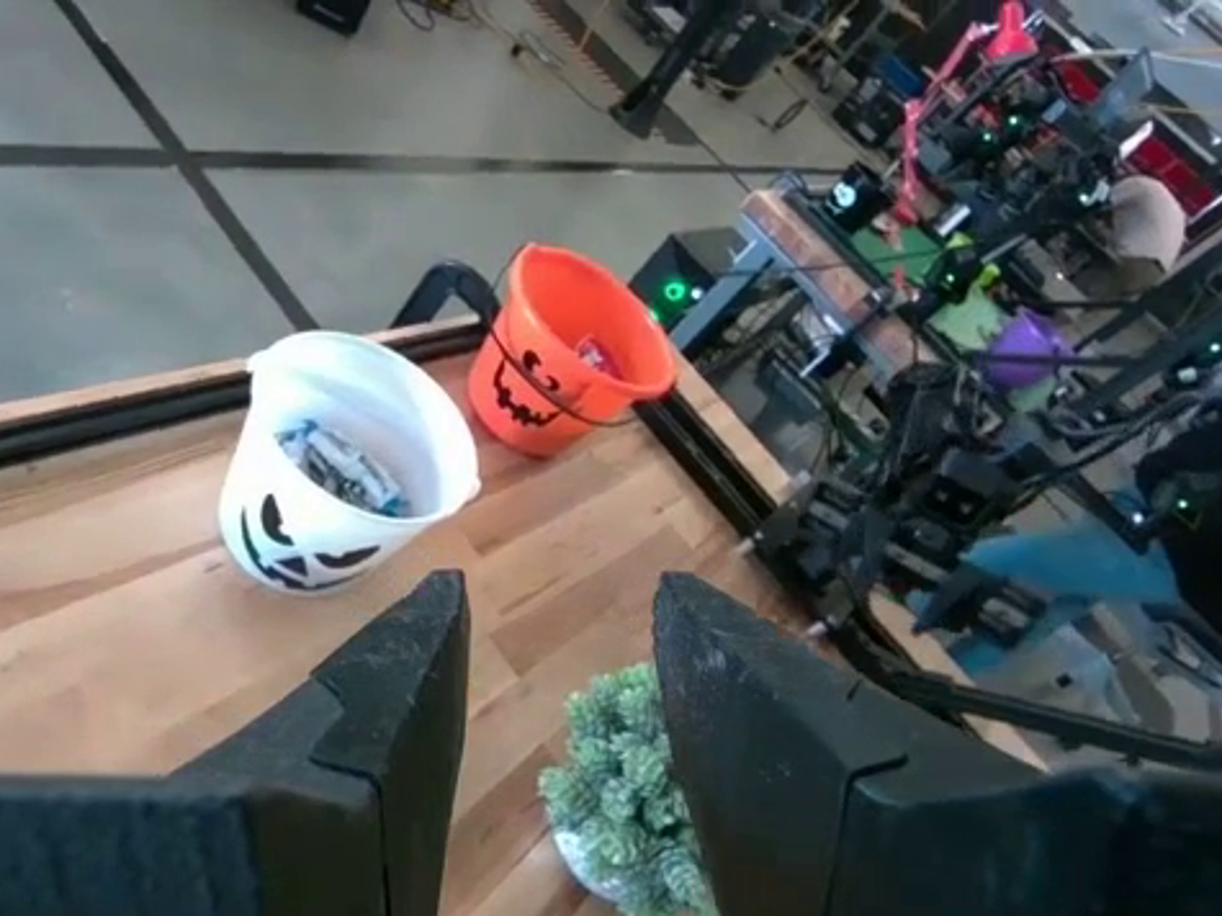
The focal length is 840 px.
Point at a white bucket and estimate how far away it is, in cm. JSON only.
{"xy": [302, 539], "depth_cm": 48.9}
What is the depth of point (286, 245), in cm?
224.2
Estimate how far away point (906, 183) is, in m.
2.155
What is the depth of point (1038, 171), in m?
1.628
